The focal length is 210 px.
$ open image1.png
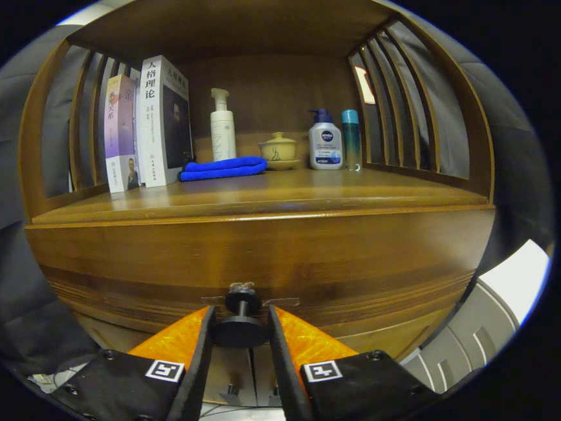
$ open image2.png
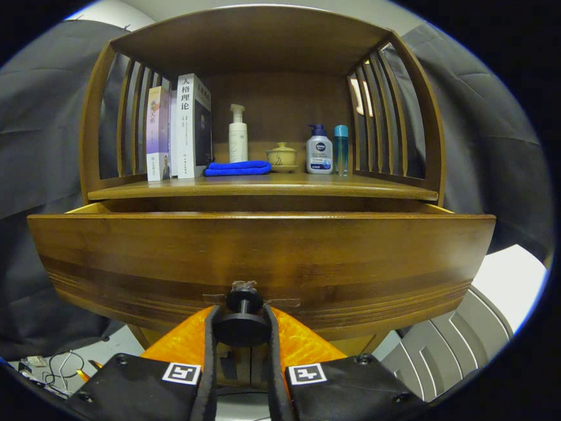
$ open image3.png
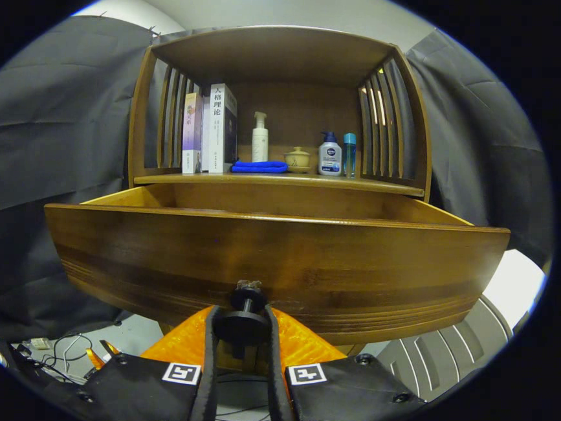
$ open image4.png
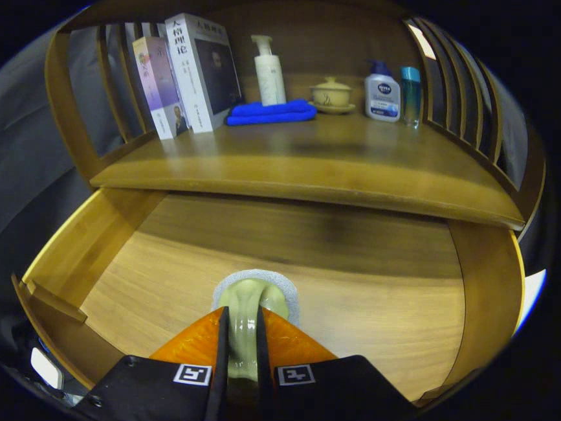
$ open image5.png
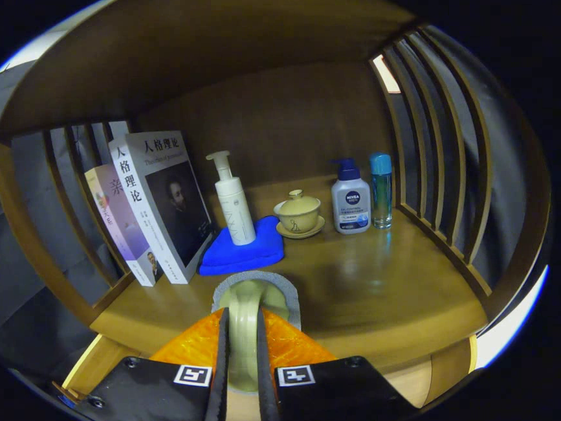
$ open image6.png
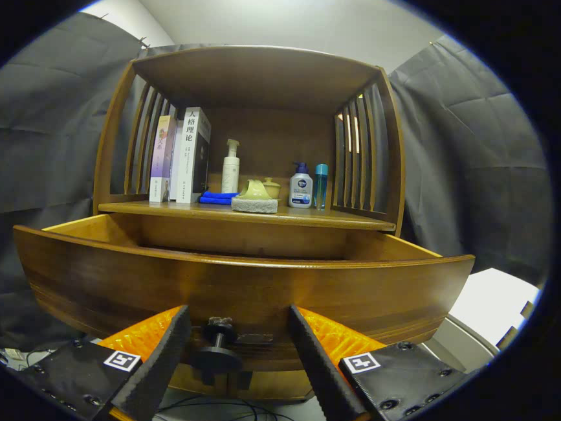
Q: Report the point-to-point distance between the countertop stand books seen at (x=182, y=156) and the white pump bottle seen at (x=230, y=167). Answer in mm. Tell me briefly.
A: My estimate is 138 mm.
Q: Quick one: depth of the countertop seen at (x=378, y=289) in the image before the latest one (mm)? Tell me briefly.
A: I'd say 216 mm.
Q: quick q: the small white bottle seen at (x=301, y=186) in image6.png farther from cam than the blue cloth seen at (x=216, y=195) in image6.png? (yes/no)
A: Yes
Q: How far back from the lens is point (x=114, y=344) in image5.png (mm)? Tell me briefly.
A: That's 160 mm.
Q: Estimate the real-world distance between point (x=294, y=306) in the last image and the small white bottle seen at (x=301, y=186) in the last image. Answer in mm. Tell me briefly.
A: approx 461 mm
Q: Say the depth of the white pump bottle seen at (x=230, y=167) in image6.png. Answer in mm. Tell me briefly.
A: The white pump bottle seen at (x=230, y=167) in image6.png sits about 534 mm away.
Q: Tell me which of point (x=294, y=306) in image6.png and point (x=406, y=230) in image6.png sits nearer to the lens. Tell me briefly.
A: Point (x=294, y=306) in image6.png is closer.
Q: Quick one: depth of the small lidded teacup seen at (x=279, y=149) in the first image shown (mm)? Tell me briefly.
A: About 368 mm from the camera.
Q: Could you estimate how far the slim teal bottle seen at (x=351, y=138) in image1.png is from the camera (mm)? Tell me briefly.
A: About 387 mm from the camera.
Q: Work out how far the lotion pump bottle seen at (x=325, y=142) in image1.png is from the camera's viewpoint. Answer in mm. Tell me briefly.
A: Maybe 373 mm.
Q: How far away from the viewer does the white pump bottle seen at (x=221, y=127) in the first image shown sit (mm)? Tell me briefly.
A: Maybe 341 mm.
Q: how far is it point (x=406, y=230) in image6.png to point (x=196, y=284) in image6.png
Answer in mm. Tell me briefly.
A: Looks like 1100 mm.
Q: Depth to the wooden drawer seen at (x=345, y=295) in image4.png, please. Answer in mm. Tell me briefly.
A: About 185 mm from the camera.
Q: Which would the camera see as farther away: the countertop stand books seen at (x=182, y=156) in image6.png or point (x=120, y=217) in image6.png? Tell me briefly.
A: My answer is the countertop stand books seen at (x=182, y=156) in image6.png.
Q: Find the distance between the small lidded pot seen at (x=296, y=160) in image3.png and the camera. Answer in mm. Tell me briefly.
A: Somewhere near 557 mm.
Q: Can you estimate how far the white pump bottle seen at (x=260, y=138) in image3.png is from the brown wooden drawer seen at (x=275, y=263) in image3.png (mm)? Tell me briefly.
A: They're about 473 mm apart.
